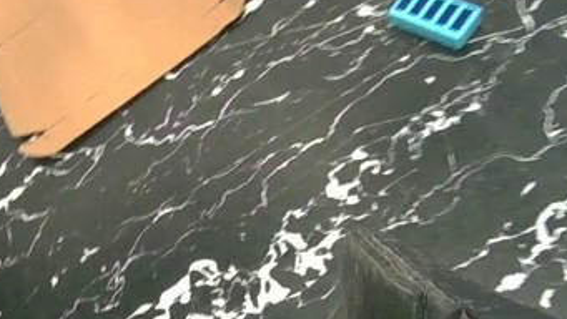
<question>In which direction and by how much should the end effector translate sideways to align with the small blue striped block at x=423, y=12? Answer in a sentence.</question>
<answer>Measured left/right from the fingertips, the small blue striped block at x=423, y=12 sits 18.2 centimeters right.</answer>
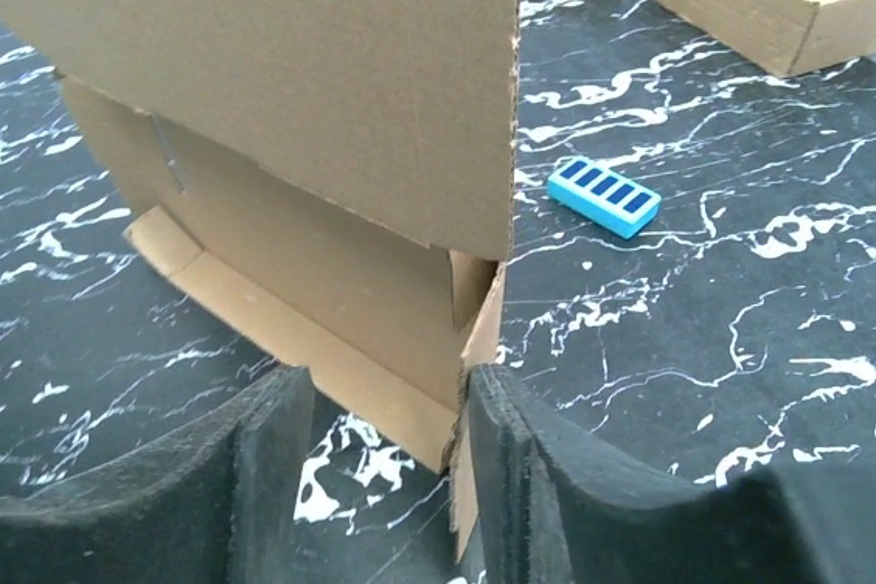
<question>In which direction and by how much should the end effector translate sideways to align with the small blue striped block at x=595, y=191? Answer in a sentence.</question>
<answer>Measured left/right from the fingertips, the small blue striped block at x=595, y=191 sits 11.1 centimeters right.</answer>
